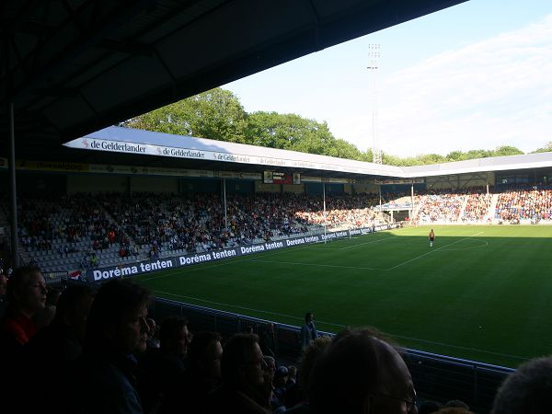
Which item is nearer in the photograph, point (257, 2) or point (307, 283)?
point (257, 2)

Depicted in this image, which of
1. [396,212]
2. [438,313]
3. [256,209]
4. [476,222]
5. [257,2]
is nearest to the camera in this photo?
[257,2]

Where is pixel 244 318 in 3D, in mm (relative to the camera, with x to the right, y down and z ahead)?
(-896, 3157, 11516)

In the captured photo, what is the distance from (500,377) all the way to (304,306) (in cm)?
957

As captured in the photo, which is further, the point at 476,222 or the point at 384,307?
the point at 476,222

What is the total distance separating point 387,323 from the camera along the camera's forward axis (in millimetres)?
13922

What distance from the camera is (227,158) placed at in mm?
31438

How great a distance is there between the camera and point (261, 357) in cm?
304

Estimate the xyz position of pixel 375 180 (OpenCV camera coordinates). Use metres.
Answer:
(15.38, -4.04, 62.81)

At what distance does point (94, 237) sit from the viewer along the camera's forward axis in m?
29.1

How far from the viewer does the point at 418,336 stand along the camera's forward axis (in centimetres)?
1261

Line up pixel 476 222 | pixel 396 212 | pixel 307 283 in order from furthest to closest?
pixel 396 212 → pixel 476 222 → pixel 307 283

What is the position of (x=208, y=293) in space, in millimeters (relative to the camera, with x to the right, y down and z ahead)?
(-3298, 4196, 19891)

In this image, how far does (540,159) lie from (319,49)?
52925 mm

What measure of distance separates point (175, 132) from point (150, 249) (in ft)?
88.3

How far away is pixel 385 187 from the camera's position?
69.4 meters

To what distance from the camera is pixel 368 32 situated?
23.2ft

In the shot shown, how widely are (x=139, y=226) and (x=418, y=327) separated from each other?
25478 millimetres

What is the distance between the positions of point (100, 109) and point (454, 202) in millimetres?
56588

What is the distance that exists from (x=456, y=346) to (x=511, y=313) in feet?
14.1

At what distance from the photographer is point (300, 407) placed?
7.17 ft

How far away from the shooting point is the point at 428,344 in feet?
38.9

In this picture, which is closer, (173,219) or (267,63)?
(267,63)
